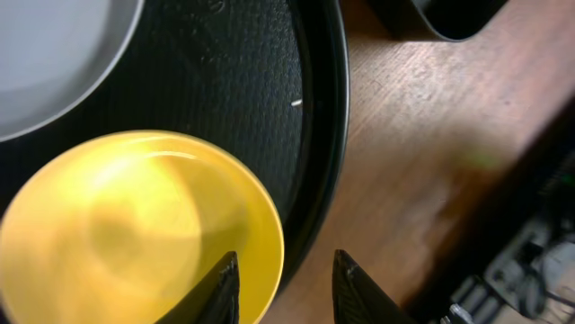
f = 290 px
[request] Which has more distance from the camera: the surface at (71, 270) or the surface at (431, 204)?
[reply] the surface at (431, 204)
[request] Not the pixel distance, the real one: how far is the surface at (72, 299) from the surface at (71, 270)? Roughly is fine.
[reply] 14 mm
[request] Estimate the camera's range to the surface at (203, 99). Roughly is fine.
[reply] 168 mm
